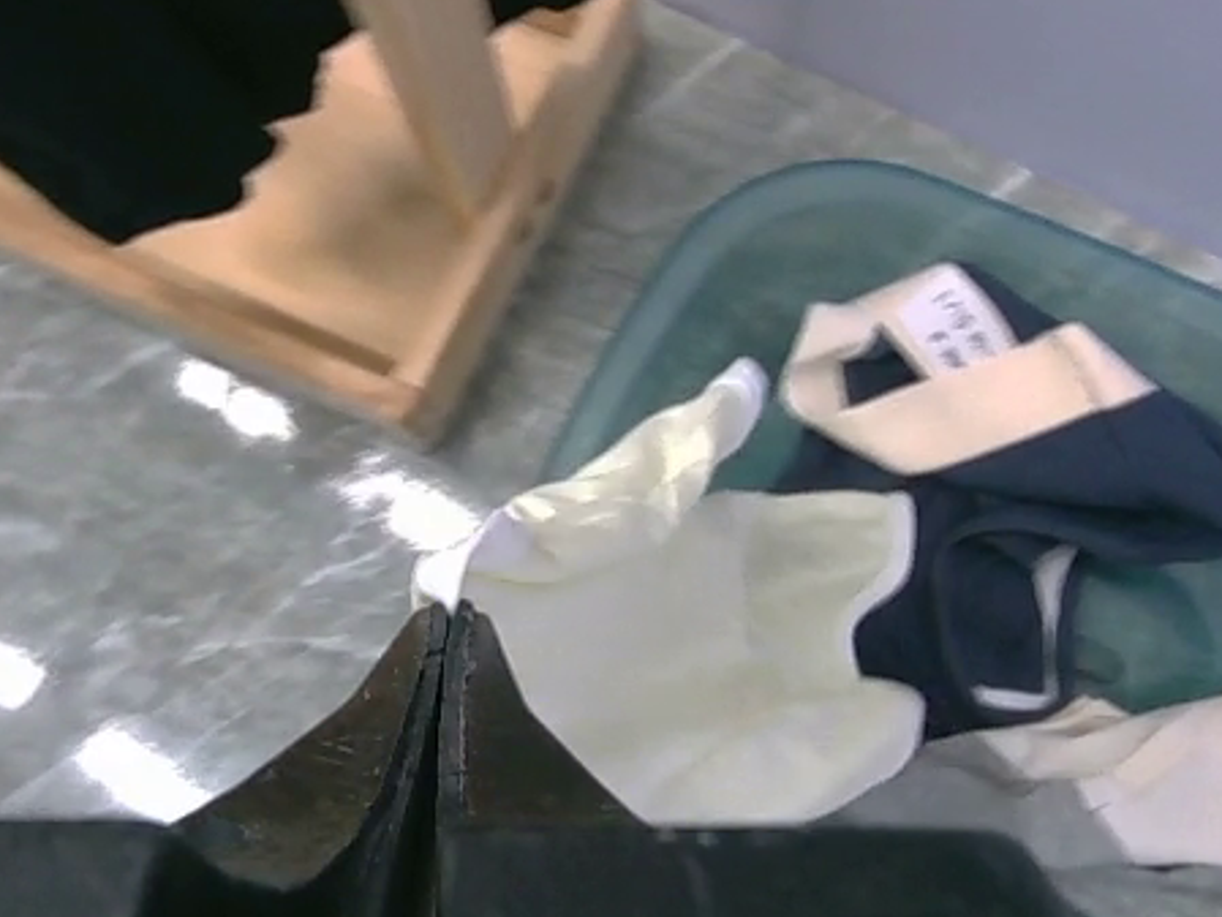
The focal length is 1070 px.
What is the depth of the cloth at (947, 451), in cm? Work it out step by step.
Real size ≈ 15.5 cm
Edge pixels: (809, 308), (1076, 584)
Size in pixels = √((1076 − 809)² + (584 − 308)²) = 384 px
Distance = focal length × real size / size in pixels = 1070 × 15.5 / 384 = 43.2 cm
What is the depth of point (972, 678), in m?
0.425
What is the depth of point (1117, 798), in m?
0.369
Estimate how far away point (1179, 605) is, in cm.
42.4
